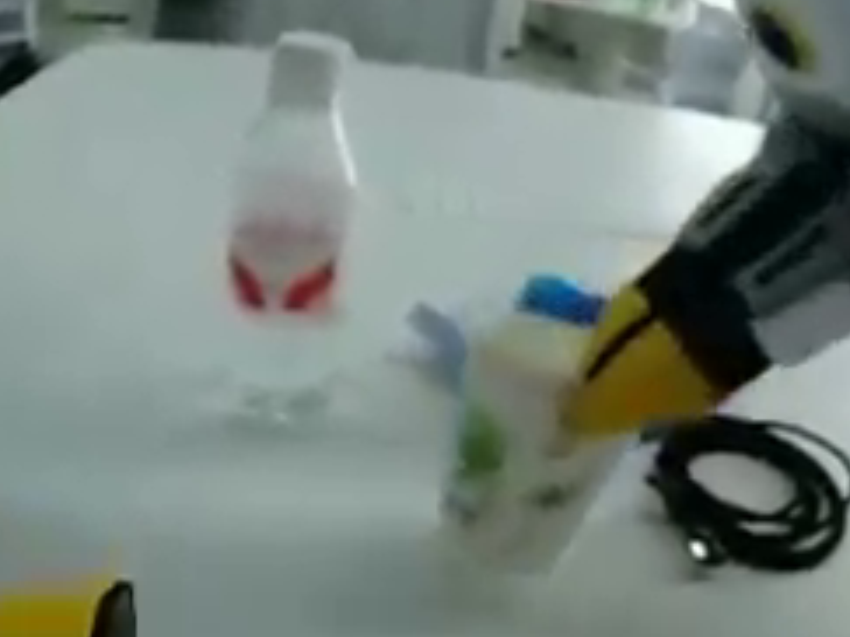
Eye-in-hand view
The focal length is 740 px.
gripper opening for the bottle located at x=295, y=166 (m)	0.05
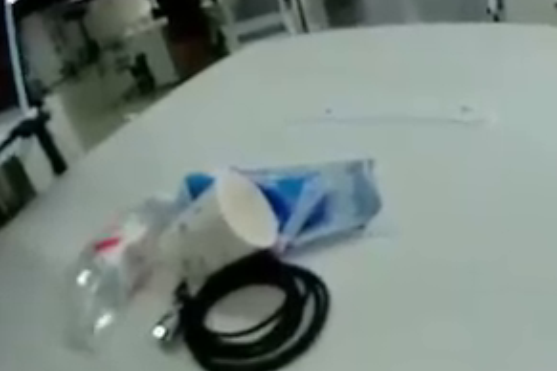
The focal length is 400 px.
gripper opening for the white paper cup located at x=230, y=222 (m)	0.05
